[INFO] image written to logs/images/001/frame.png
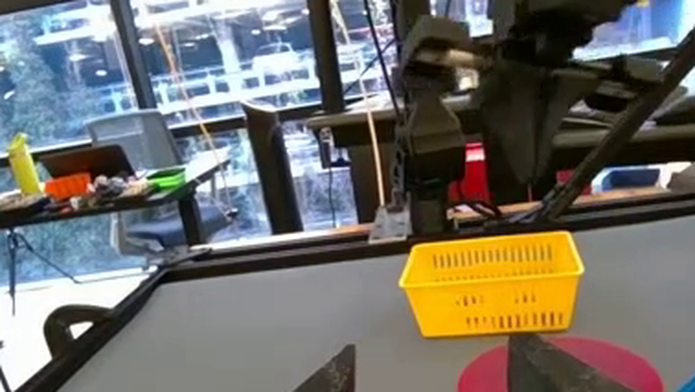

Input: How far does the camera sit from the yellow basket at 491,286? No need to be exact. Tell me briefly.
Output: The distance between the lens and the yellow basket at 491,286 is 20 inches.
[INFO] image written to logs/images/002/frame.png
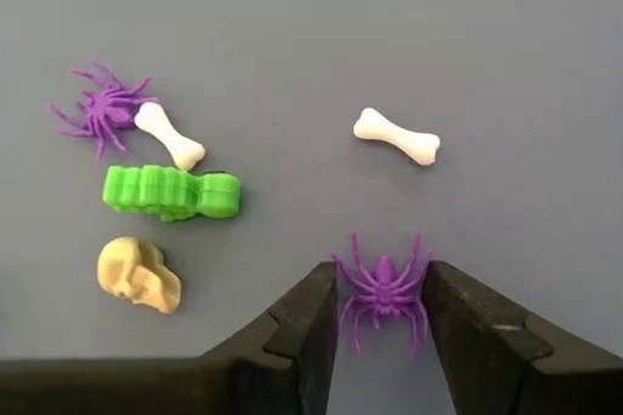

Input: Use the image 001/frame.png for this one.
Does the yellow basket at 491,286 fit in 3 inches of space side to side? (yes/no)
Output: No
